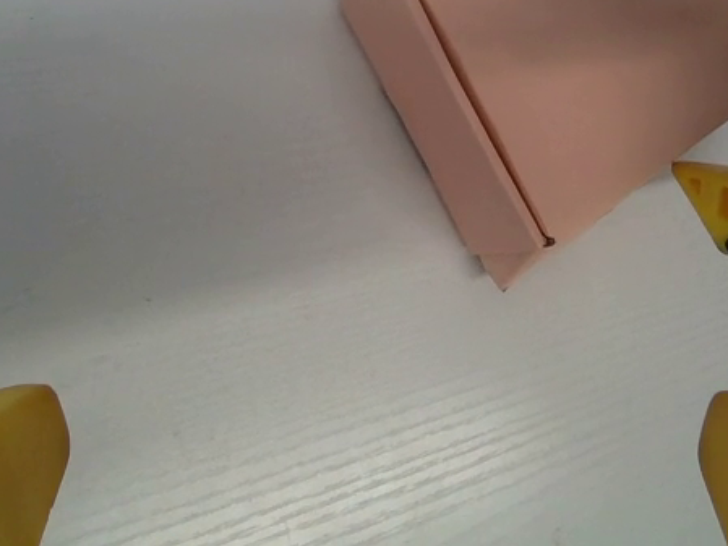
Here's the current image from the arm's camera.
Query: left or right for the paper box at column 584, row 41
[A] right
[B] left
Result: A
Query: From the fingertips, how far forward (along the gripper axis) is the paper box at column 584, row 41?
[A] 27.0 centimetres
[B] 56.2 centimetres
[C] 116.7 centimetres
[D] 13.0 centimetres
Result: D
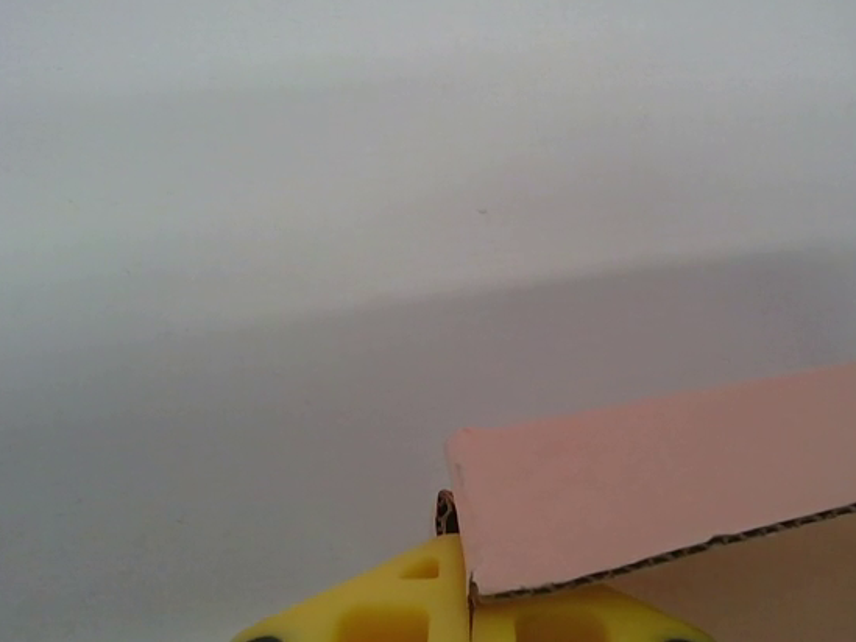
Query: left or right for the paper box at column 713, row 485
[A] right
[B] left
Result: A
